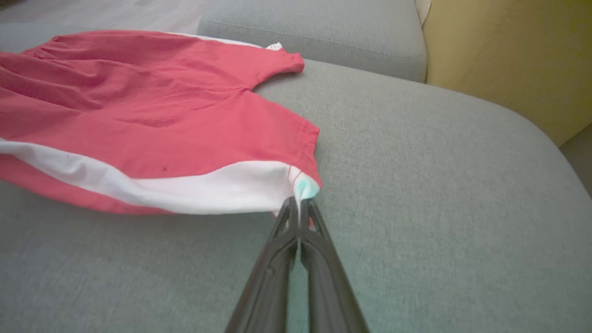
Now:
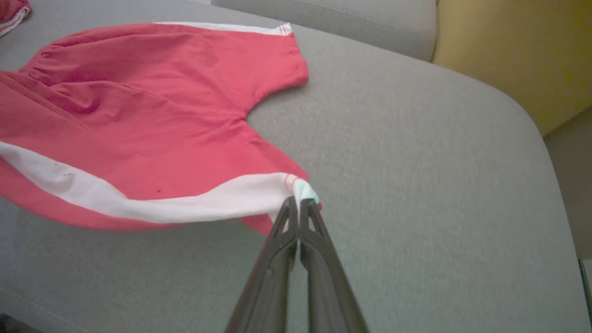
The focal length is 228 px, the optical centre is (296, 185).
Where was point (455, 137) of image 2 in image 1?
[479, 162]
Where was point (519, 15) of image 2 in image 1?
[519, 28]
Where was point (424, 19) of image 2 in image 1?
[413, 44]
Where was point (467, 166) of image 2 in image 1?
[503, 197]
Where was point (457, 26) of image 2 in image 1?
[450, 47]
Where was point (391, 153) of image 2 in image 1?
[410, 188]
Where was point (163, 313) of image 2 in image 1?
out of view
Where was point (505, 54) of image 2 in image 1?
[508, 70]
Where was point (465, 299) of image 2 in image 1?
out of view
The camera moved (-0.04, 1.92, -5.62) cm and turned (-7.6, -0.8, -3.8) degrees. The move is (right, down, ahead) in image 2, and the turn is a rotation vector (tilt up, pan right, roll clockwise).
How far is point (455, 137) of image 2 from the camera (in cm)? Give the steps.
In image 1: (479, 162)
Lens distortion: small
Corrected for the turn = (479, 162) rotated by (7.6, 0.8, 3.8) degrees = (490, 143)
Parallax in x = 490 − 455 = 35 px
Pixels from centre = 490 − 296 = 194 px
Depth = (focal length × move right − pixels from centre × move ahead) ÷ parallax = (228 × (-0.04) − 194 × (-5.62)) ÷ 35 = (-9.12 − (-1090.28)) ÷ 35 = 1081.16 ÷ 35 = 30.9 cm
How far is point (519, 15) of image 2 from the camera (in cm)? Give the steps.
In image 1: (519, 28)
Lens distortion: too large to triangulate
Estimated depth ≈ 34.9 cm
